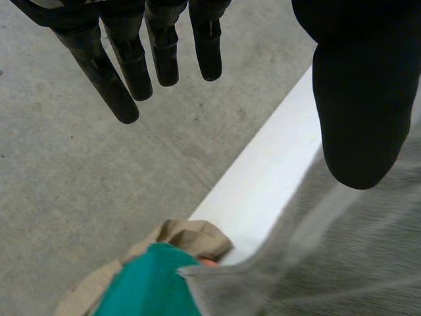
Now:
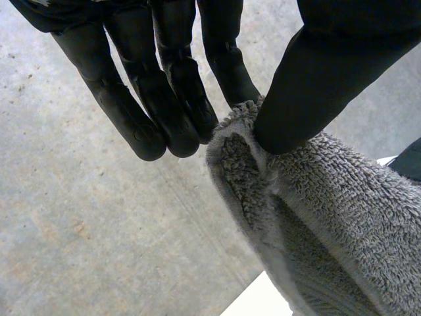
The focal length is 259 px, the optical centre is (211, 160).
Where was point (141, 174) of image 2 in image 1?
[57, 70]
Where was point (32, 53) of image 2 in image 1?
out of view
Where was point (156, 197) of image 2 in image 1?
[85, 98]
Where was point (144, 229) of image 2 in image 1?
[77, 137]
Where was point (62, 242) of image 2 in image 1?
out of view
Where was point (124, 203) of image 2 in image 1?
[43, 108]
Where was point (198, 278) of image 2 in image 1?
[156, 185]
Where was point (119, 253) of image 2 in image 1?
[50, 168]
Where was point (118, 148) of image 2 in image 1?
[15, 37]
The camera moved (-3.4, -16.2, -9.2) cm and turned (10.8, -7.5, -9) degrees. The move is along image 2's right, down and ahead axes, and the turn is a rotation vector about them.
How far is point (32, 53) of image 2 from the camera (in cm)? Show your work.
In image 1: out of view, so can't triangulate
Estimated depth: about 65.7 cm
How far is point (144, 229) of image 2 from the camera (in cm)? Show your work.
In image 1: (77, 137)
Lens distortion: small
With the camera's turn undone = (77, 137) rotated by (-10.8, 7.5, 9) degrees = (119, 169)
Shift in y = 169 - 229 = -60 px
Pixels from centre = 169 - 160 = 9 px
Depth = (focal length * move down - pixels from centre * move ahead) / shift = (259 * (-16.2) - 9 * (-9.2)) / (-60) = (-4195.8 - (-82.8)) / (-60) = -4113 / (-60) = 68.5 cm
